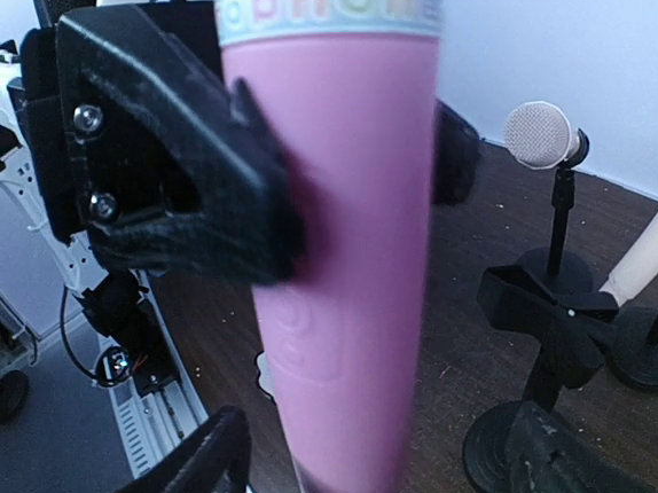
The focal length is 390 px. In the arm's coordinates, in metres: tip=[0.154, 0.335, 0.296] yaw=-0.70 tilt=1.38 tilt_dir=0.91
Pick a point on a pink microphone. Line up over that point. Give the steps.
Pink microphone: at (329, 30)
Spot straight below the gripper: (379, 428)
Error right in the picture ≈ 0.013 m (as if seen from straight overhead; perspective puts the point's pixel left of the landing spot)
Error up in the picture ≈ 0.005 m
Picture right, in the arm's axes = (cos(yaw), sin(yaw)) = (cos(-0.70), sin(-0.70)) = (0.765, -0.644)
Picture up, in the arm's axes = (-sin(yaw), cos(yaw)) = (0.644, 0.765)
Move = error right × picture right + error up × picture up = 0.013 × (0.765, -0.644) + 0.005 × (0.644, 0.765) = (0.013, -0.005) m
New position = tip + move = (0.154, 0.335) + (0.013, -0.005) = (0.167, 0.330) m
Length of the move = √(0.013² + (-0.005)²) = 0.014 m
Lined up before moving (within 0.02 m)? 0.014 < 0.02, so yes
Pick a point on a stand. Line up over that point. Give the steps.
Stand: at (650, 353)
Spot straight below the gripper: (379, 428)
Error right in the picture ≈ 0.250 m
Error up in the picture ≈ 0.144 m
Picture right, in the arm's axes = (cos(yaw), sin(yaw)) = (cos(-0.70), sin(-0.70)) = (0.765, -0.644)
Picture up, in the arm's axes = (-sin(yaw), cos(yaw)) = (0.644, 0.765)
Move = error right × picture right + error up × picture up = 0.250 × (0.765, -0.644) + 0.144 × (0.644, 0.765) = (0.284, -0.051) m
New position = tip + move = (0.154, 0.335) + (0.284, -0.051) = (0.438, 0.284) m
Length of the move = √(0.284² + (-0.051)²) = 0.289 m
Lined up before moving (within 0.02 m)? 0.289 ≥ 0.02, so no
